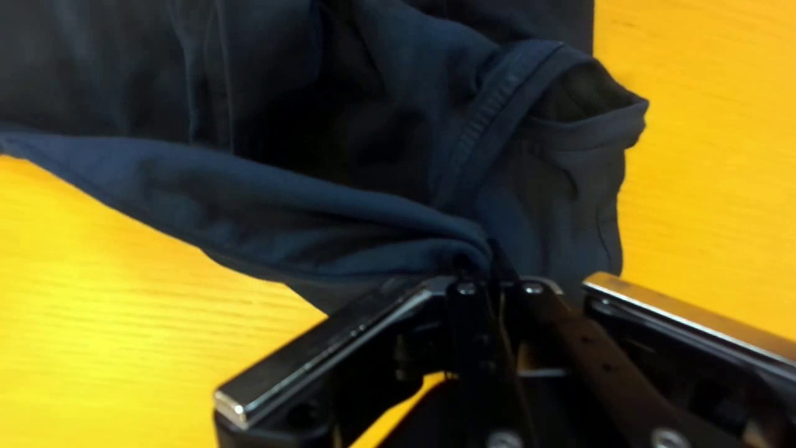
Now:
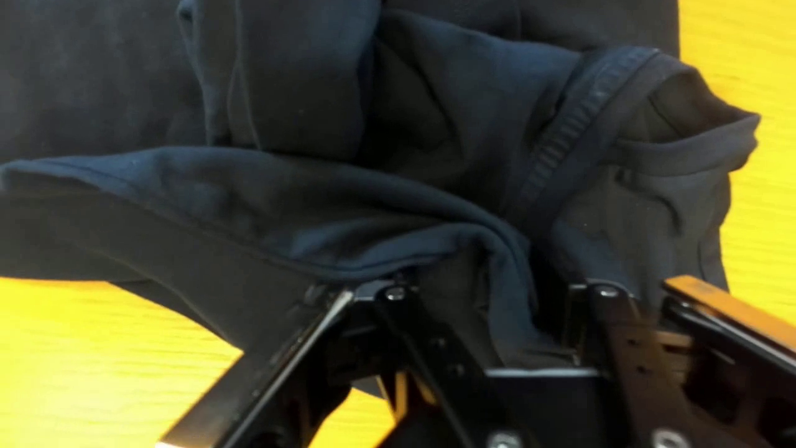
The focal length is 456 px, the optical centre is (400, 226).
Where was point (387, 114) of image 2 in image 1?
[307, 29]
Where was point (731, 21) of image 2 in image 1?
out of view
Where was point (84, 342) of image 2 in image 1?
[51, 214]
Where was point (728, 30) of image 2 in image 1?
out of view
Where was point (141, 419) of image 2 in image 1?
[100, 285]
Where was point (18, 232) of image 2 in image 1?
out of view
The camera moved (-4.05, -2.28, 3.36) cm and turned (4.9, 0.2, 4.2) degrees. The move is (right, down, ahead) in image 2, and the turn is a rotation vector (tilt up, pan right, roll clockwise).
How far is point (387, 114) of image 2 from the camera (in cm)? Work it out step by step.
Same point in image 1: (307, 29)
Lens distortion: small
With the camera's turn undone = (307, 29) rotated by (-4.9, -0.2, -4.2) degrees = (296, 81)
Disparity in x = 296 − 387 = -91 px
Pixels from centre = 296 − 400 = -104 px
Depth = (focal length × move right − pixels from centre × move ahead) ÷ disparity = (456 × (-4.05) − (-104) × 3.36) ÷ (-91) = (-1846.8 − (-349.44)) ÷ (-91) = -1497.36 ÷ (-91) = 16.5 cm
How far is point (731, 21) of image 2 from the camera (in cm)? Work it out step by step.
Same point in image 1: out of view, so can't triangulate
Depth ≈ 20.4 cm
